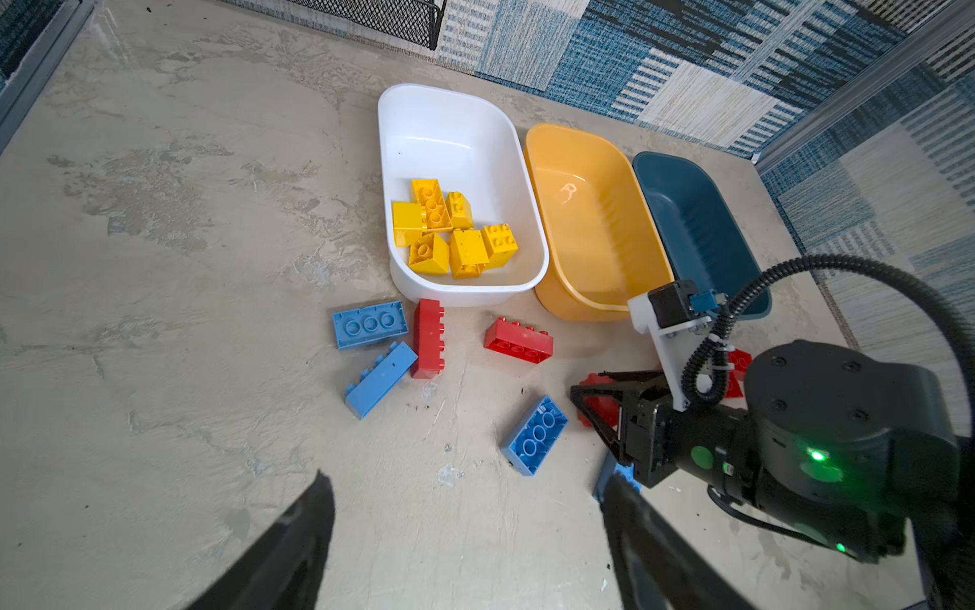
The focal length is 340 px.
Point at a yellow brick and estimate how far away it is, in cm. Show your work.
Pixel: (499, 240)
Edges: (498, 225), (502, 266)
Size in pixels = √((502 - 498)² + (266 - 225)²) = 41 px
Real size ≈ 4.3 cm
Depth = focal length × real size / size in pixels = 340 × 4.3 / 41 = 35.7 cm
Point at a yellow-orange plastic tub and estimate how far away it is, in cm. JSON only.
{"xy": [611, 263], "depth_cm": 45.7}
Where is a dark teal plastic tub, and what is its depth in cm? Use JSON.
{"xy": [706, 246], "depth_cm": 53.3}
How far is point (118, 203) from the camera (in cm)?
29.5
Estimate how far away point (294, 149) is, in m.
0.372
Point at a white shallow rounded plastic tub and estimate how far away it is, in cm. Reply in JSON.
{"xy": [448, 138], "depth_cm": 44.2}
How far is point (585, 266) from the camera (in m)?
0.439
